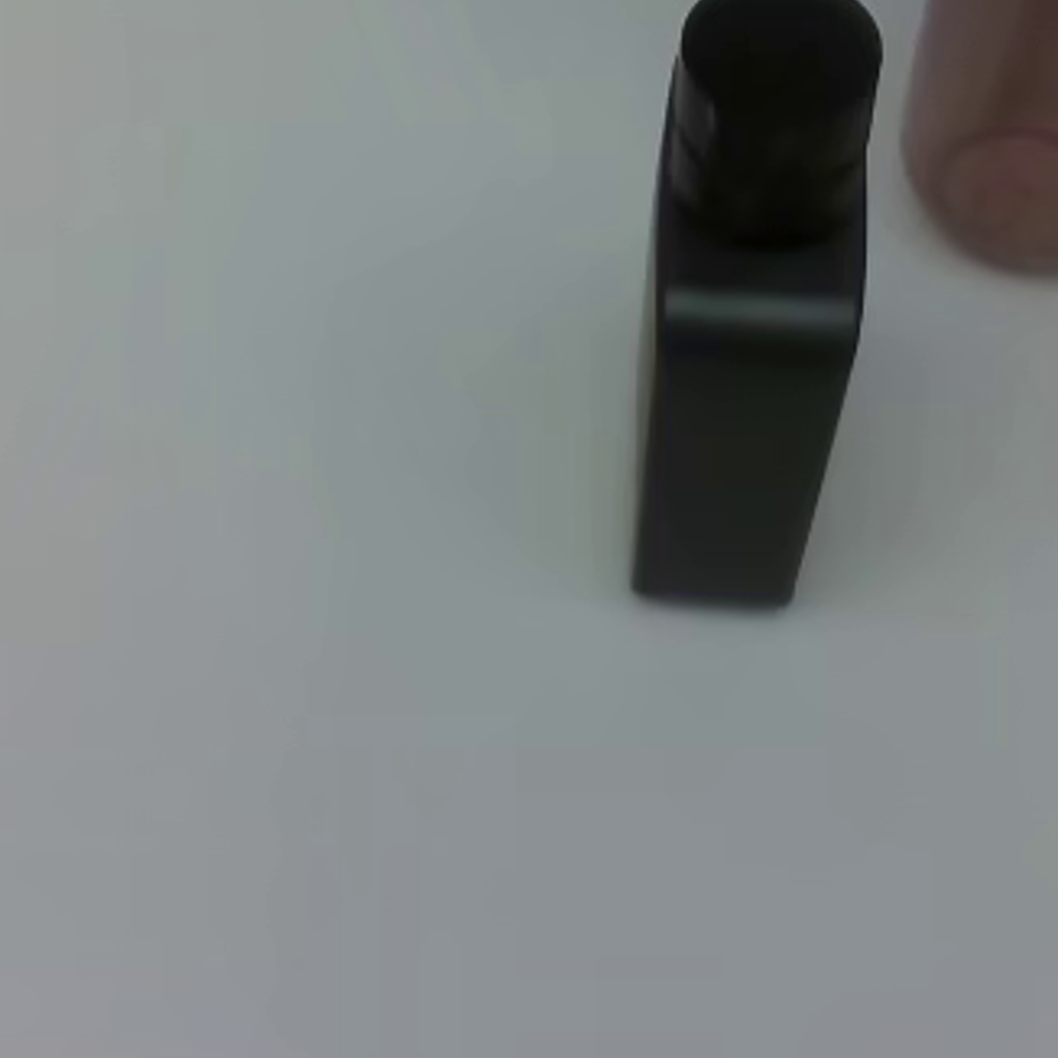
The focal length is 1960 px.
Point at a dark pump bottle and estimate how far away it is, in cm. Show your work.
Pixel: (764, 196)
Opposite edges: (649, 280), (862, 298)
Size in the image = √((862 - 649)² + (298 - 280)²) = 214 px
True size ≈ 3.4 cm
Distance = focal length · true size / size in the image = 1960 · 3.4 / 214 = 31.1 cm
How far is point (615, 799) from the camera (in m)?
0.361
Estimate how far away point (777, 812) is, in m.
0.361
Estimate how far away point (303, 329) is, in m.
0.424
